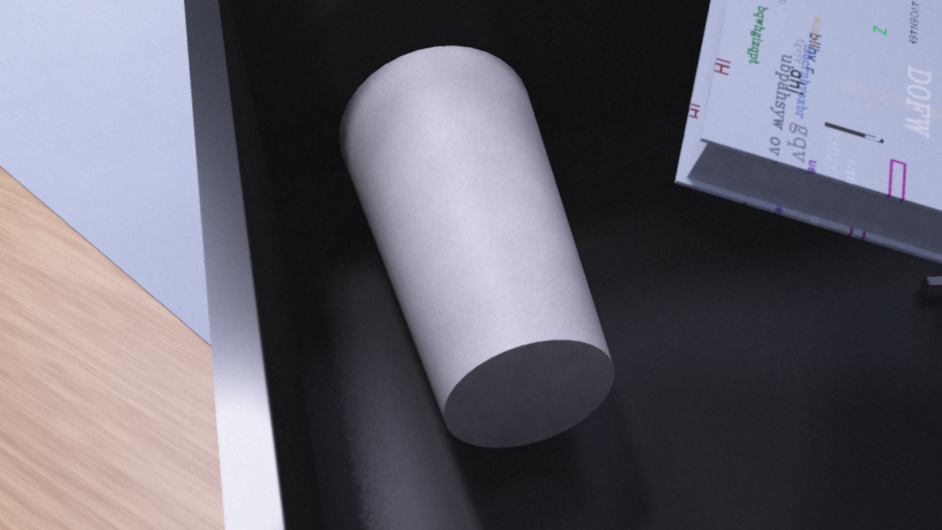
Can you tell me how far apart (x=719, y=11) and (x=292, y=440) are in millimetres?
137

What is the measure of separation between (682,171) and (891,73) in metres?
0.049

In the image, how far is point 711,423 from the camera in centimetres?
27.7

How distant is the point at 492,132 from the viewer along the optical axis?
0.895 ft

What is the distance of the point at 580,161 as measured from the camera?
1.166 feet

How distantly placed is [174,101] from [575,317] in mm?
225

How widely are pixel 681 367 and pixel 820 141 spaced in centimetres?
11.7

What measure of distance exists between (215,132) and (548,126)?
195 millimetres

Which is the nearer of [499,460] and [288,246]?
[499,460]

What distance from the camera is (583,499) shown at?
10.26 inches

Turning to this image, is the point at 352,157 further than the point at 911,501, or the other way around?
the point at 352,157

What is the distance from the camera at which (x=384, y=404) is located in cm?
28.2

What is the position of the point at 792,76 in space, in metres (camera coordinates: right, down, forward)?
(0.067, -0.039, 0.195)

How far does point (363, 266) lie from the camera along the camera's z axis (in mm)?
320

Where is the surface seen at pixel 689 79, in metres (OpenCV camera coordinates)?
(0.084, -0.071, 0.362)

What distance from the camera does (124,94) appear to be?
15.35 inches

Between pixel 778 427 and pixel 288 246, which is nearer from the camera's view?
pixel 778 427

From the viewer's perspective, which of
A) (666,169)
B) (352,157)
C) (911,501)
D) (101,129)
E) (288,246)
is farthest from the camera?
(101,129)

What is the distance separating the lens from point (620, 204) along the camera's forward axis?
0.340 metres

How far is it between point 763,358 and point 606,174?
0.094 m

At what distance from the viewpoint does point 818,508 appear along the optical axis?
0.258 m

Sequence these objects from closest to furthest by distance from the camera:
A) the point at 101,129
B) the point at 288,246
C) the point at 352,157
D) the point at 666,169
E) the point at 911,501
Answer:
the point at 911,501
the point at 352,157
the point at 288,246
the point at 666,169
the point at 101,129

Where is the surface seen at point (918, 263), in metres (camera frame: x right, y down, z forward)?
(0.152, -0.001, 0.319)
